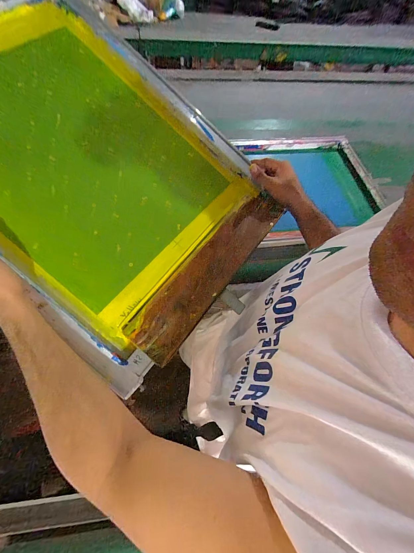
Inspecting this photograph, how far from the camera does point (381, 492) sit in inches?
5.14

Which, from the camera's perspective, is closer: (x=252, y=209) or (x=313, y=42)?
(x=252, y=209)

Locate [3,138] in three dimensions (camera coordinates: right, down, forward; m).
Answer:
(-0.386, -0.261, 0.428)

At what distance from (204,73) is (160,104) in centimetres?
94.9

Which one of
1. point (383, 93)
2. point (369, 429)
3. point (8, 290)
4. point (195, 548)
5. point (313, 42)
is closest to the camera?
point (369, 429)

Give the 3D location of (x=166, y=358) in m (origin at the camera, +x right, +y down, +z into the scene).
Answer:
(-0.064, 0.127, 0.352)

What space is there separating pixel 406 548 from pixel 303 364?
11.1 cm

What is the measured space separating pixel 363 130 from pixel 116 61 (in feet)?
3.39

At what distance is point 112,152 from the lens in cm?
47.8

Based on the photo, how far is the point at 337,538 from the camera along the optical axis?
0.410 feet

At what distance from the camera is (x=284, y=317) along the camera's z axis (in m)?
0.29

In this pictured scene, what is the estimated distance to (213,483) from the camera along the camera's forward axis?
20.9 centimetres

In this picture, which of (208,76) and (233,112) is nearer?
(208,76)

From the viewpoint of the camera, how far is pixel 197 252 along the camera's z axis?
1.483 feet

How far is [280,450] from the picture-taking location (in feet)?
0.59

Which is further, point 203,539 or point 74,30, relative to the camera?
point 74,30

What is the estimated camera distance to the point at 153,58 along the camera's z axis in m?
1.46

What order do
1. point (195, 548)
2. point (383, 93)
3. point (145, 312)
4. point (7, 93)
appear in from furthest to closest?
point (383, 93), point (7, 93), point (145, 312), point (195, 548)

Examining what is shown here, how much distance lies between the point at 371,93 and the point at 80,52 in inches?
55.03

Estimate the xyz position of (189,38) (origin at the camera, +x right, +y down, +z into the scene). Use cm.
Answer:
(-10.8, -150.5, 142.4)

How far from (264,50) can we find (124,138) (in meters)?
1.68

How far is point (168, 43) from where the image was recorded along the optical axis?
1402mm

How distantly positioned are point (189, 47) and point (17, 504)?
2.24 meters
